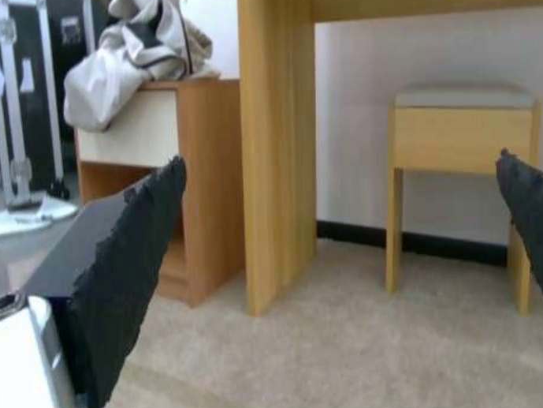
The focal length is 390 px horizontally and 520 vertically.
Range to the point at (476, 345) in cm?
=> About 80.7 cm from the camera.
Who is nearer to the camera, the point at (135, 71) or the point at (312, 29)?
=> I'd say the point at (135, 71).
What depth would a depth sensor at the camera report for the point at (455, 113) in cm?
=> Close to 87.6 cm.
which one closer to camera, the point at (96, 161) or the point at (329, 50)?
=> The point at (96, 161) is the nearer one.
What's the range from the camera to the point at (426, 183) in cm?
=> The camera is 116.3 cm from the point at (426, 183).
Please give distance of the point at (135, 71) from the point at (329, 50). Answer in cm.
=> Approximately 63.3 cm.
